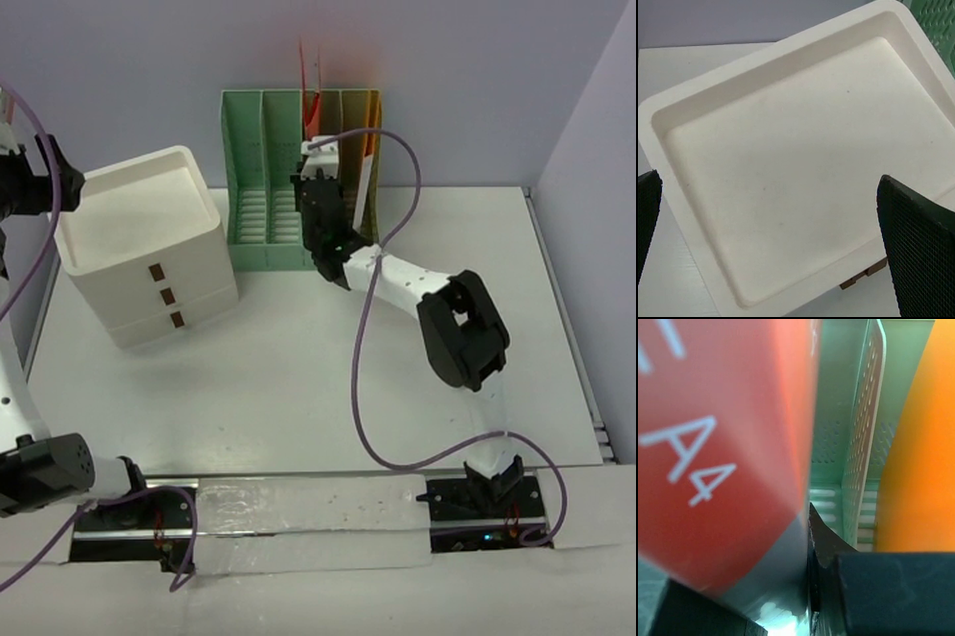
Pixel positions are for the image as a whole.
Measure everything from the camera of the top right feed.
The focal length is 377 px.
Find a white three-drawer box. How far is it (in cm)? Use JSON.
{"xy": [812, 145], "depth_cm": 33.5}
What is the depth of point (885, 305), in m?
0.508
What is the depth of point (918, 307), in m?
0.103
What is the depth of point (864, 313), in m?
0.503
